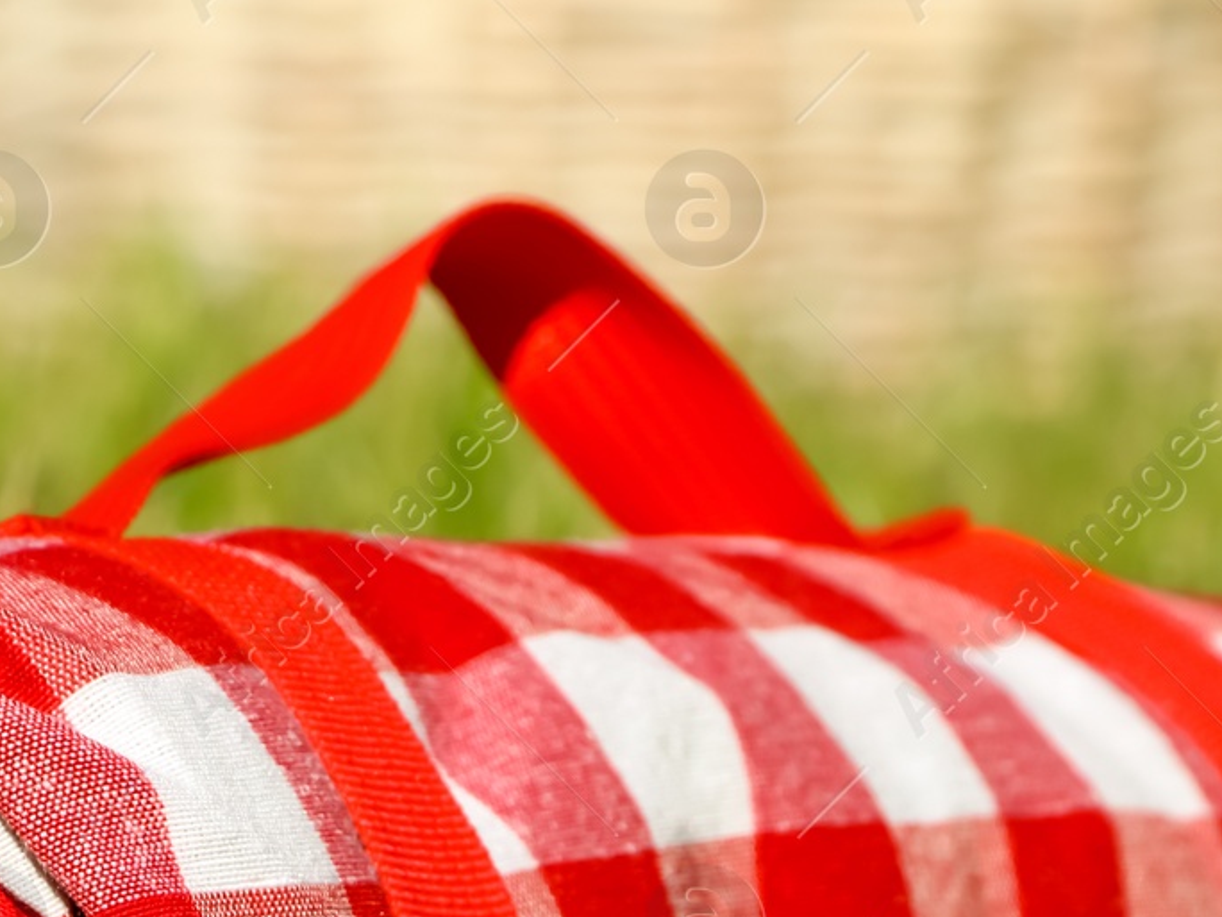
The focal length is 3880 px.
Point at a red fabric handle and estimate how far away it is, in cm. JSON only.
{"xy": [544, 367], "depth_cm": 72.1}
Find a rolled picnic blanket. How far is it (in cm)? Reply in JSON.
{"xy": [443, 848], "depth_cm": 58.2}
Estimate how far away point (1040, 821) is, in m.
0.643
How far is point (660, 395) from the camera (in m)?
0.731
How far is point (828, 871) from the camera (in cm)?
61.4
